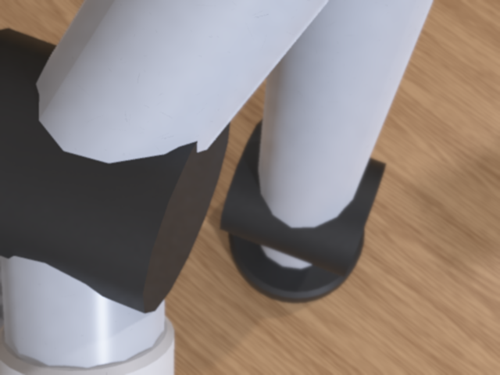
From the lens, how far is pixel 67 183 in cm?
26.5

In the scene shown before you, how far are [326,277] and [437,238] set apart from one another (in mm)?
113

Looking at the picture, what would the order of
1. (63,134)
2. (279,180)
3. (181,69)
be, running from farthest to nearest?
(279,180)
(63,134)
(181,69)

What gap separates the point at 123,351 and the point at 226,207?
22.8 cm

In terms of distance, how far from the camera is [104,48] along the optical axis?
0.811 ft

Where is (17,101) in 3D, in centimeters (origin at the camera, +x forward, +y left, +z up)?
(27.2, 8.1, 3.0)

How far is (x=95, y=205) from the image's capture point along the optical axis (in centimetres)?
26.5

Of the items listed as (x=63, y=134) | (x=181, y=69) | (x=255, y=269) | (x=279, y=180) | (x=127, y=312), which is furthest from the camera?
(x=255, y=269)

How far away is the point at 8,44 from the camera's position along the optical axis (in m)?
0.29

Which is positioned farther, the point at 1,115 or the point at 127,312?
the point at 127,312

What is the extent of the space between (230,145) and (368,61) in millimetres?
380

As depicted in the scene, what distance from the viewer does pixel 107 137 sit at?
259 millimetres

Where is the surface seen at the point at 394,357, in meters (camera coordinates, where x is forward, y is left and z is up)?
(0.636, -0.118, -0.139)

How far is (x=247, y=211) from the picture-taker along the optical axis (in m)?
0.52

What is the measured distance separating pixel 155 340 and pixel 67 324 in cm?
4.2

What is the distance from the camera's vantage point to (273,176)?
0.47 m

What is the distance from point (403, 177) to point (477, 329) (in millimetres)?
143

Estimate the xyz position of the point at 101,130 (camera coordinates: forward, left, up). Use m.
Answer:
(0.259, 0.050, 0.019)

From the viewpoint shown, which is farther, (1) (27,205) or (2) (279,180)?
(2) (279,180)

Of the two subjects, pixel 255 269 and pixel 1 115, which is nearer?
pixel 1 115

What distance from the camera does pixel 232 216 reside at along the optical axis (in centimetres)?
52.5

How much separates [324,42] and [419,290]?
38.8 cm

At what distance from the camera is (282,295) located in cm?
62.1
